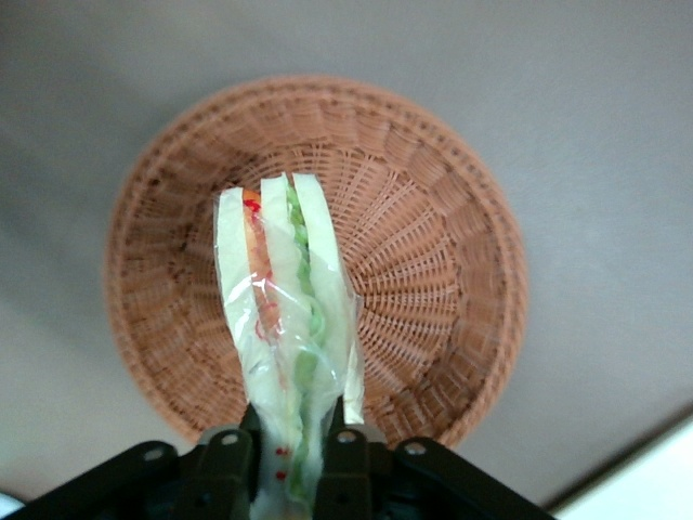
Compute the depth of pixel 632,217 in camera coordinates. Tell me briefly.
0.301 m, roughly.
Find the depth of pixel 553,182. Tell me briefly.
0.301 m or so.
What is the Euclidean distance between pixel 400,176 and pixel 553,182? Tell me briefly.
Approximately 0.111 m.
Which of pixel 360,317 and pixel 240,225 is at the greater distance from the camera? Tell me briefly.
Probably pixel 360,317.
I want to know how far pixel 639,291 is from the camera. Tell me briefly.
About 0.314 m from the camera.
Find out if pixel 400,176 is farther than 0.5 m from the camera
no
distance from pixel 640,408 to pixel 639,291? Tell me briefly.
Roughly 0.100 m in a straight line.
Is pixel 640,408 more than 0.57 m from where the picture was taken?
no
